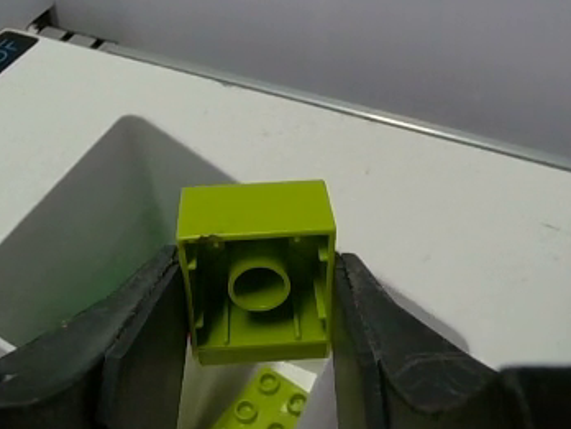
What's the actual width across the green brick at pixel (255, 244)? about 1.2 inches
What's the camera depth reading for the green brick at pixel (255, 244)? about 5.3 inches
